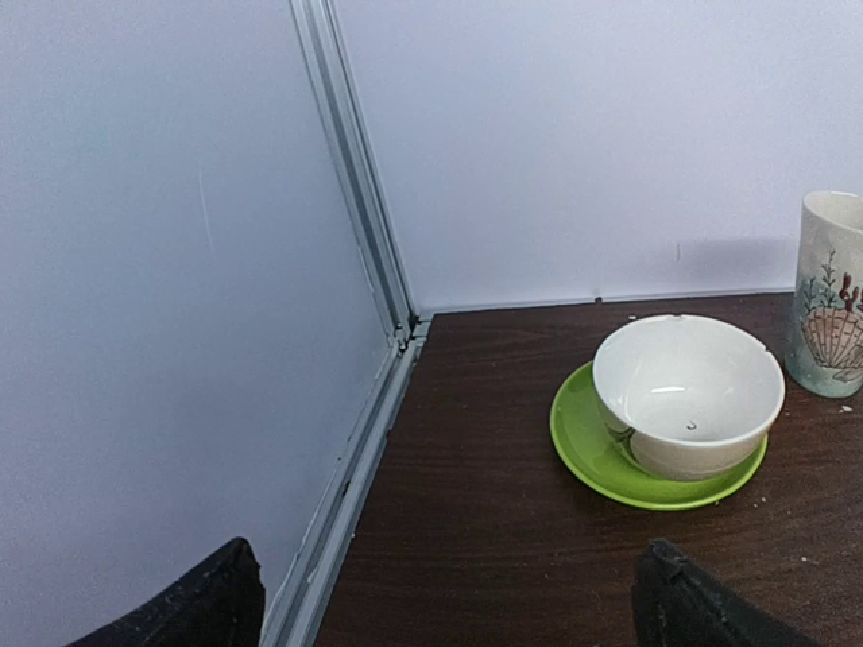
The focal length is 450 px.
In the left-right direction, how far is the green saucer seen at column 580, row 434 from the fingers (cm)? Leave out the unit. Use signs: + is right.
8.9
Sideways adjustment for the patterned mug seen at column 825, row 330 (cm)? Leave out the unit. Count right as positive.
26.8
Where along the depth axis is the green saucer, counting from the camera (cm)? Leave out the unit.
28.9
How much approach distance remains between the fingertips and the patterned mug (cm)? Leave out the unit.
16.2
